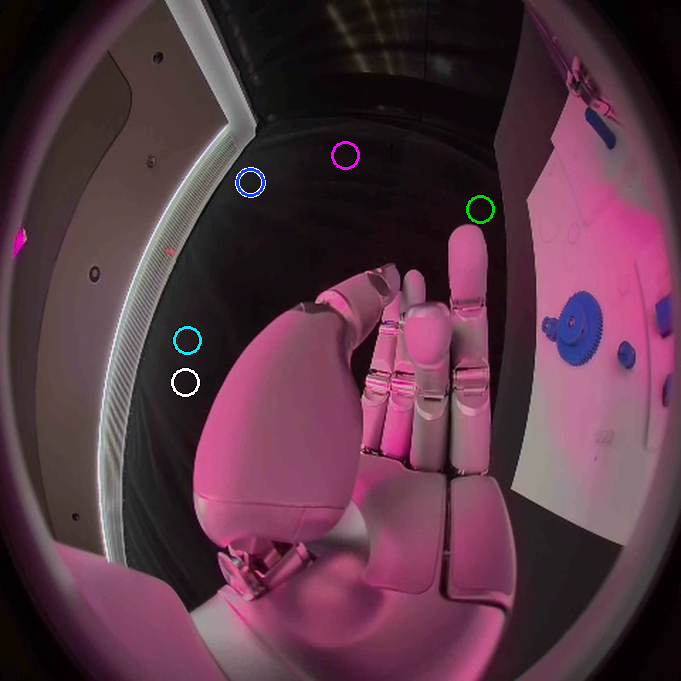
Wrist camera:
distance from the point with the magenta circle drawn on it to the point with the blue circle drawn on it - 551mm
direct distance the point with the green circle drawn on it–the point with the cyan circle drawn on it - 1338mm
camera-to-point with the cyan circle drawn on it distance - 746mm
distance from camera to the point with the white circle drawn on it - 703mm
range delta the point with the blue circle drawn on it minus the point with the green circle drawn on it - 321mm
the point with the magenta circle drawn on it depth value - 754mm
